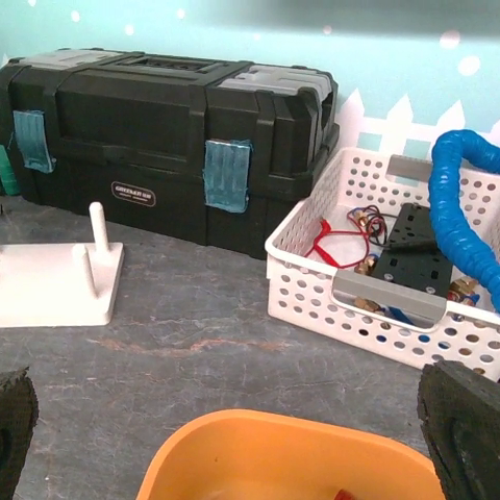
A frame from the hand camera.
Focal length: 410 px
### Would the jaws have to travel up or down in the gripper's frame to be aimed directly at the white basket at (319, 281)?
Down.

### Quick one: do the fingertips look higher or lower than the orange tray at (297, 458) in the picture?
Higher.

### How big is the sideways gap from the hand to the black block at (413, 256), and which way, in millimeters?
200 millimetres right.

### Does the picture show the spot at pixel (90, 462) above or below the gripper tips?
Below.

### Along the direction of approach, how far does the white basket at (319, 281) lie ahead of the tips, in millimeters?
211 millimetres.

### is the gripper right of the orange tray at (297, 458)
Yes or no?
No.

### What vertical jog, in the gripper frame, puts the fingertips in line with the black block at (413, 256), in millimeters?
122 millimetres down.

